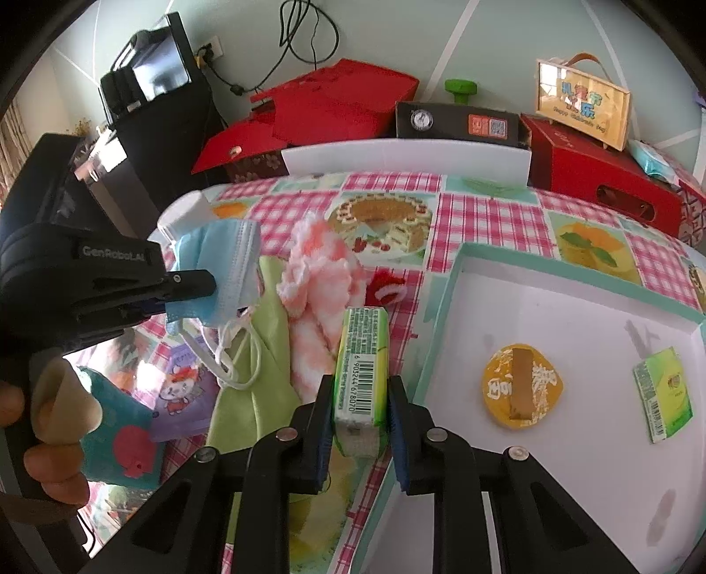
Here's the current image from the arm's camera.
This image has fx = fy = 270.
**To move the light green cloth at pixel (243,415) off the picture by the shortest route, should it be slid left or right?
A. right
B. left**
B.

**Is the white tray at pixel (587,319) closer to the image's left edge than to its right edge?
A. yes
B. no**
B.

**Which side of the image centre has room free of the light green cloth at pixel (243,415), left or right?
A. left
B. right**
B.

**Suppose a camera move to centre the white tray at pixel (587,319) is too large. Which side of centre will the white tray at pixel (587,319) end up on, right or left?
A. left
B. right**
A.

